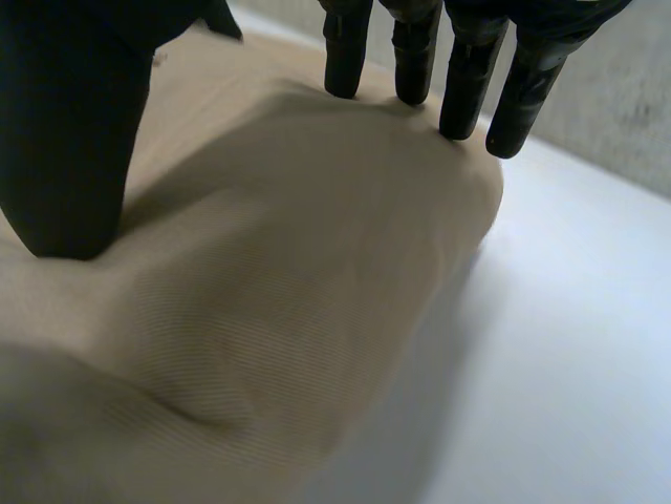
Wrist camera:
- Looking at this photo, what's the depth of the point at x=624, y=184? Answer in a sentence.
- In this image, the depth of the point at x=624, y=184 is roughly 47.2 centimeters.
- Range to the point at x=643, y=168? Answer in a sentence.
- From where the picture was taken, the point at x=643, y=168 is about 48.4 centimeters away.
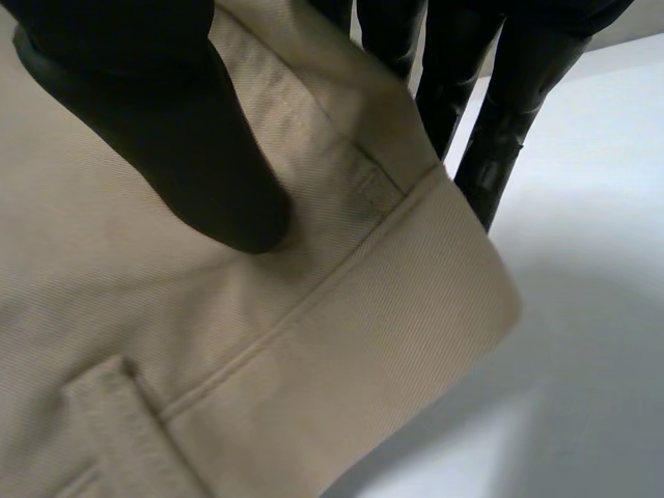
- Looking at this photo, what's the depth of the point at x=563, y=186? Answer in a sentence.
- In this image, the depth of the point at x=563, y=186 is roughly 31.8 centimeters.
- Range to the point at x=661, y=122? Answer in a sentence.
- From where the picture was taken, the point at x=661, y=122 is about 32.3 centimeters away.
